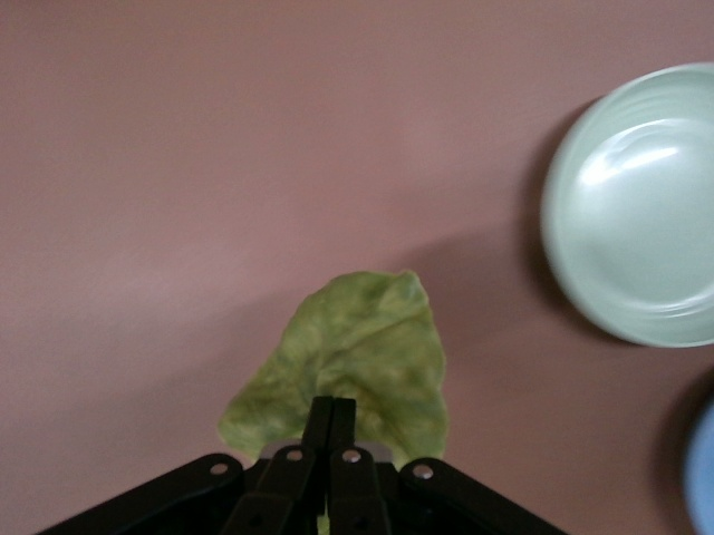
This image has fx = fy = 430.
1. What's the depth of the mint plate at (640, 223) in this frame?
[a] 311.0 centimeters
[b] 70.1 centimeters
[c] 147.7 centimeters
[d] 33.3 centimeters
d
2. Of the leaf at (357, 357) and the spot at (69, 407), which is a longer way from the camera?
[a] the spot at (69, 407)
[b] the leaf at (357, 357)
a
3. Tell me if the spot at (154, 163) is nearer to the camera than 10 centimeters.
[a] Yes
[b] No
b
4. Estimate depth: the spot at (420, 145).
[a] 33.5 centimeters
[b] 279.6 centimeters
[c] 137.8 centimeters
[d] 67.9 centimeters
a
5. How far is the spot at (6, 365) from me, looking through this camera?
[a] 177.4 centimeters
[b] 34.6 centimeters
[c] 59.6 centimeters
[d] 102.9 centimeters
b
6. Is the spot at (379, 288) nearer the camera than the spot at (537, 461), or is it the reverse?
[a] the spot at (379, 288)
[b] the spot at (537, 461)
a
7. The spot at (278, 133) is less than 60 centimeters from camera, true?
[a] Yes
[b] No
a
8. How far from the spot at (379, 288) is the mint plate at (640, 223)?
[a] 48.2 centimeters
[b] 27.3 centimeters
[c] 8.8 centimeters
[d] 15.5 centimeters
b
